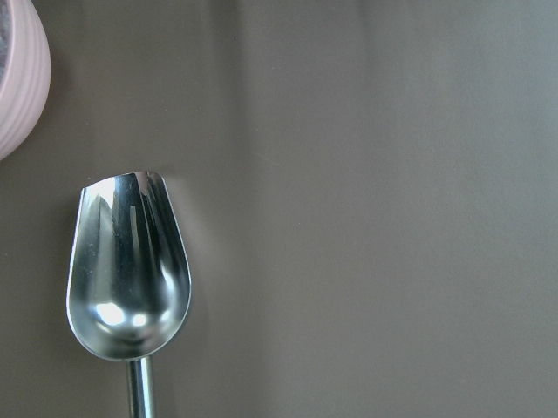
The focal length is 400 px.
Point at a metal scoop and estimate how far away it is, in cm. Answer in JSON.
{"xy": [128, 282], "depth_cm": 31.8}
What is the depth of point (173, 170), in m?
0.343
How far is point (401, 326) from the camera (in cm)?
32.7
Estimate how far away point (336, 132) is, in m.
0.334
